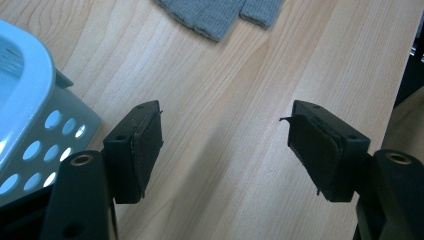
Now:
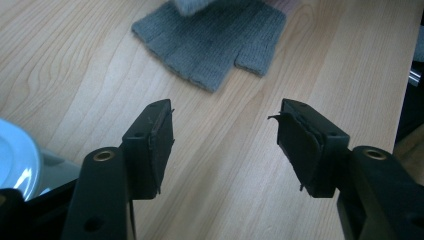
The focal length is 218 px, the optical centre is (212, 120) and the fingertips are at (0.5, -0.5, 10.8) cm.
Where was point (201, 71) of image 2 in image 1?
[206, 20]
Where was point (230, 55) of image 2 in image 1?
[235, 4]
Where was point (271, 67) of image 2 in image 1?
[276, 19]
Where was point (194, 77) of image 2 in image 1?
[199, 25]
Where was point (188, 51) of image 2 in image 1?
out of view
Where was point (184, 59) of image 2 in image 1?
[189, 7]
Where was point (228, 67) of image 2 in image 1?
[233, 17]
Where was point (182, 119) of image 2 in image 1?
[185, 68]
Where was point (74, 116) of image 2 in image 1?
[78, 61]
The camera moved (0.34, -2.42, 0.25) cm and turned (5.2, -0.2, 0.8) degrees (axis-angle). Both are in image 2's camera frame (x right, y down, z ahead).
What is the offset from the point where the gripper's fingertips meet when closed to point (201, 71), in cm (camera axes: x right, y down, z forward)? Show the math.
Same point in image 1: (206, 20)
Lens distortion: small
With the camera's turn undone = (206, 20) rotated by (-5.2, 0.2, -0.8) degrees = (206, 43)
Disparity in y = 43 - 71 = -28 px
Pixels from centre = 43 - 120 = -77 px
Depth = (focal length * move down - pixels from centre * move ahead) / disparity = (218 * (-2.42) - (-77) * 0.25) / (-28) = (-527.56 - (-19.25)) / (-28) = -508.31 / (-28) = 18.2 cm
Right of the camera = (x - centre x) * depth / focal length = (201 - 212) * 18.2 / 218 = -0.9 cm
Down from the camera = (y - centre y) * depth / focal length = (71 - 120) * 18.2 / 218 = -4.1 cm
Offset = (right, down, depth) - fingertips = (-0.9, -4.1, 18.2) - (0.5, -0.5, 10.8) = (-1.4, -3.6, 7.4) cm
Would the fingertips close on that exact spot? no
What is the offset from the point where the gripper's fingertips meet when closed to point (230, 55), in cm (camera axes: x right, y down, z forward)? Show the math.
Same point in image 1: (235, 4)
Lens distortion: small
With the camera's turn undone = (235, 4) rotated by (-5.2, 0.2, -0.8) degrees = (233, 28)
Disparity in y = 28 - 55 = -27 px
Pixels from centre = 28 - 120 = -92 px
Depth = (focal length * move down - pixels from centre * move ahead) / disparity = (218 * (-2.42) - (-92) * 0.25) / (-27) = (-527.56 - (-23)) / (-27) = -504.56 / (-27) = 18.7 cm
Right of the camera = (x - centre x) * depth / focal length = (230 - 212) * 18.7 / 218 = 1.5 cm
Down from the camera = (y - centre y) * depth / focal length = (55 - 120) * 18.7 / 218 = -5.6 cm
Offset = (right, down, depth) - fingertips = (1.5, -5.6, 18.7) - (0.5, -0.5, 10.8) = (1.0, -5.1, 7.9) cm
Would the fingertips close on that exact spot? no
